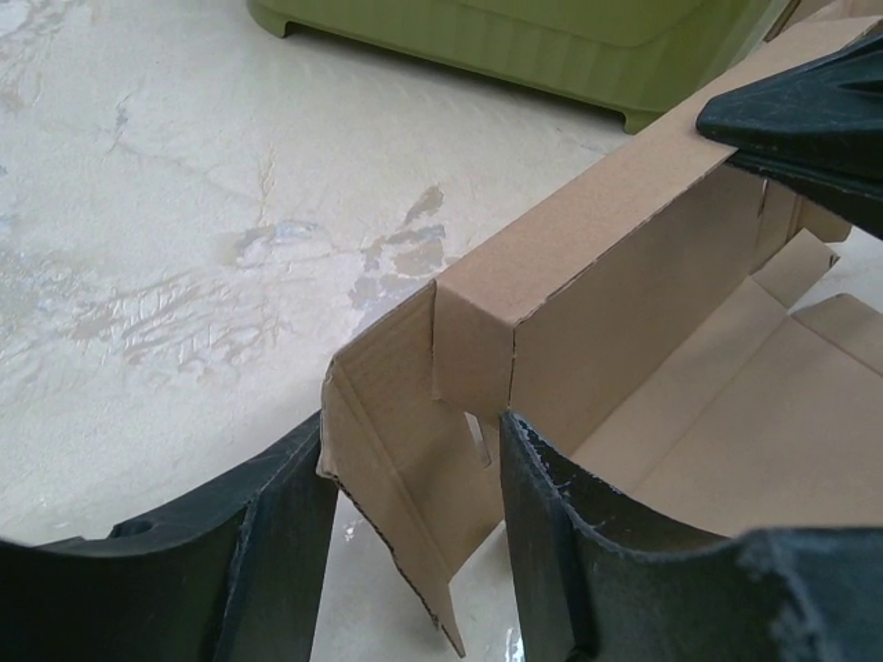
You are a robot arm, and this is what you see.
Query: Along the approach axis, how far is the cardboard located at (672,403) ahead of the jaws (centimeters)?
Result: about 6.7 cm
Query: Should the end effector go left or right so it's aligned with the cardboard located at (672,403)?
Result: right
